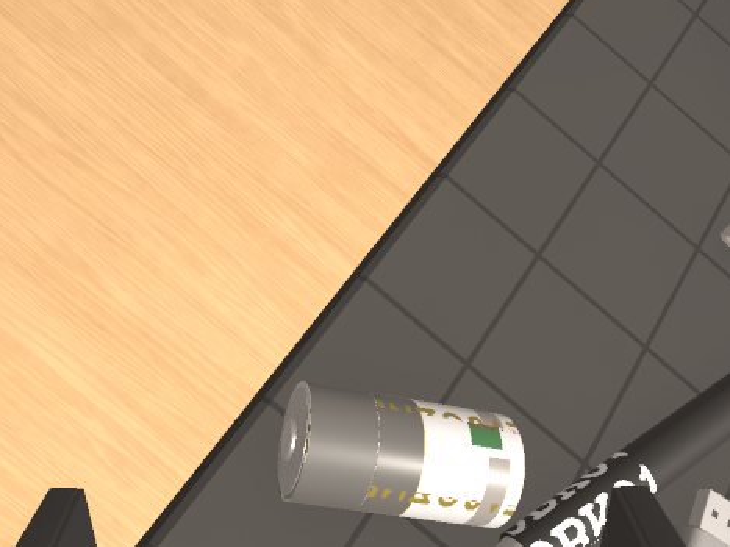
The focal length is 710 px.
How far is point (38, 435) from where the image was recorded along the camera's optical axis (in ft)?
2.58

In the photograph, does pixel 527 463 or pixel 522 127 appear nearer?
pixel 527 463

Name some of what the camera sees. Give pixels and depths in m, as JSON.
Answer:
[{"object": "battery", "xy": [399, 457], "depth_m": 0.150}, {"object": "marker", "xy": [658, 454], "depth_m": 0.188}]

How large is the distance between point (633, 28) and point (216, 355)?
2.340ft

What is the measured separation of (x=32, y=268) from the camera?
835 mm

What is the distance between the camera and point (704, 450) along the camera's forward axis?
19.3cm

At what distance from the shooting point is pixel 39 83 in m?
0.90

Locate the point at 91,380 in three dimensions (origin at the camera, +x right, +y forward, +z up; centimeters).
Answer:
(-32.1, 82.2, -12.6)

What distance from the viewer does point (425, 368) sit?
7.35 inches

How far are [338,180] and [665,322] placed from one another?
0.82 metres

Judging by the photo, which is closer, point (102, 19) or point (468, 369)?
point (468, 369)

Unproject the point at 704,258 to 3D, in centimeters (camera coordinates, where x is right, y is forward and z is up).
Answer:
(10.6, 23.1, 0.5)

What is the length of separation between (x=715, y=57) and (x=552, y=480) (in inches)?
6.56

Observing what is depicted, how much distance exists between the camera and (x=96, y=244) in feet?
2.85

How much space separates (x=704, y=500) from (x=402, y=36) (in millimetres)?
1028

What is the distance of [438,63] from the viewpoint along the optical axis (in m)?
1.14

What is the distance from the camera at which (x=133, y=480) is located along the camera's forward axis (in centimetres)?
80.6

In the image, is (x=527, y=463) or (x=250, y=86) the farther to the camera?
(x=250, y=86)
